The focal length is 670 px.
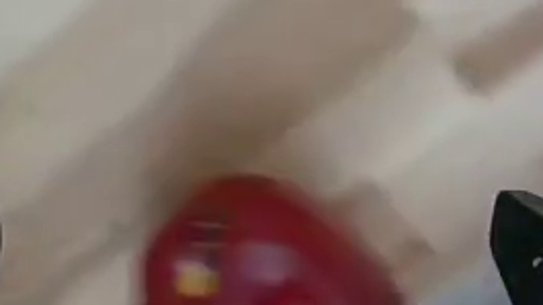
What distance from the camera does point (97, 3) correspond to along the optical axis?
16.9 centimetres

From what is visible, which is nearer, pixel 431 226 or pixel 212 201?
pixel 212 201

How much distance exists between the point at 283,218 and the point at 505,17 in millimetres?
86

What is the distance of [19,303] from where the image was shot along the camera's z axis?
8.82 inches

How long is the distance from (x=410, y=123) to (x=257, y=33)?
0.059 m

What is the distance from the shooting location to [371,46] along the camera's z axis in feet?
0.630

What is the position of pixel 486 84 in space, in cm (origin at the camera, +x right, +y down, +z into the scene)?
(6.4, -2.1, 20.7)

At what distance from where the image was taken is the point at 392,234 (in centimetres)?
23.5

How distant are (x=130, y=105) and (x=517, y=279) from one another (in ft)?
0.385

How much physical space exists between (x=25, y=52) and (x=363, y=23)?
0.094 metres

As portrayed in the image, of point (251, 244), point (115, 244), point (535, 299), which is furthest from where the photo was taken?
point (115, 244)

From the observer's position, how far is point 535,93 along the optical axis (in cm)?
21.2

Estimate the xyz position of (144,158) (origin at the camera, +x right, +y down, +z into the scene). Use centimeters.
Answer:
(-3.9, 0.2, 19.9)

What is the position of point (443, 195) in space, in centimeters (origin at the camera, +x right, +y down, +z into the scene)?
(5.6, 1.4, 22.9)

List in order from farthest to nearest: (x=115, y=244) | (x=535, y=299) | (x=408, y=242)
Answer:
(x=408, y=242), (x=115, y=244), (x=535, y=299)

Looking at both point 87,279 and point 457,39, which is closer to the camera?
point 457,39

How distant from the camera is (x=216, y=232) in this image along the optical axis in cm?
17.2

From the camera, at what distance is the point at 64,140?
191 millimetres

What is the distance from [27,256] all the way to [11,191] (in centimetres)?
2.7

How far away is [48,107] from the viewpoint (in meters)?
0.184

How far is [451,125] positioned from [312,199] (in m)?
0.049

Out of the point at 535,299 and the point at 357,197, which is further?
the point at 357,197

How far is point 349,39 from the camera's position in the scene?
189mm
